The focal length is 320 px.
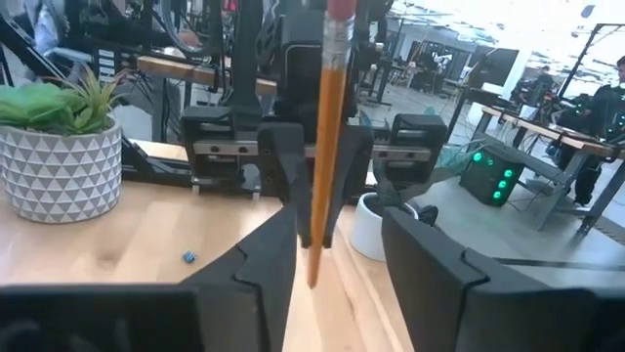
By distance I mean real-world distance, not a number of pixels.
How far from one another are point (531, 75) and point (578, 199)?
1426 mm

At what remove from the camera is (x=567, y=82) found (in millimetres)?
3332

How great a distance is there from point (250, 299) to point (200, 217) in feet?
1.566

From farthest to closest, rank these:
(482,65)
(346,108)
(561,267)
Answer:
1. (482,65)
2. (561,267)
3. (346,108)

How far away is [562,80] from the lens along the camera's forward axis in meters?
3.366

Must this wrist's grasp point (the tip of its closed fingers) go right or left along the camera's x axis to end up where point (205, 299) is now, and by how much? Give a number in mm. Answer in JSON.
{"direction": "left", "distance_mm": 23}

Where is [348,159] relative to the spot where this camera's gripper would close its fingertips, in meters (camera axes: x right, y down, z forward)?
(0.013, -0.028, 0.092)

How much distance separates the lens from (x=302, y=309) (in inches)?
14.96

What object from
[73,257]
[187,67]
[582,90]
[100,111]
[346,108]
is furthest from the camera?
[582,90]

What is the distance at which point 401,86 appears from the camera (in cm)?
499.4

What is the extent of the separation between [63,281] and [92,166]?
5.65 inches

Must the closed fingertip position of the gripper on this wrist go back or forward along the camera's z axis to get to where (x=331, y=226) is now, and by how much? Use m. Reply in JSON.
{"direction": "forward", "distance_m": 0.066}

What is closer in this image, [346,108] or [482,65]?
[346,108]

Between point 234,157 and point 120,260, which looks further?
point 120,260

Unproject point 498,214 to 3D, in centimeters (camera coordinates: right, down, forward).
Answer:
(179.3, 38.2, 302.6)

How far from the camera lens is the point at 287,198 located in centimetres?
19.8

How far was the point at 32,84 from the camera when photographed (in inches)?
16.19

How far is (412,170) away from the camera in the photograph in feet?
0.829

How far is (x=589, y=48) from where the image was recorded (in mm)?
3329

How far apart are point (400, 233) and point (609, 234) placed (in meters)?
4.264

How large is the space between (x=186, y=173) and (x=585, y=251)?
3.377m

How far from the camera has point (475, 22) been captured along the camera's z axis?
4223 mm

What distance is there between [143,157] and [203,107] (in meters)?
0.388

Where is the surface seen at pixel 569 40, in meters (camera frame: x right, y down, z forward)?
(2.893, -1.499, 3.523)

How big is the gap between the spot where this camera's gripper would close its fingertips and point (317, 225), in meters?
0.053

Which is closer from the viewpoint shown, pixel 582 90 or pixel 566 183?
pixel 566 183

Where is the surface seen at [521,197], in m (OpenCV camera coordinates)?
(2.171, 0.230, 3.250)
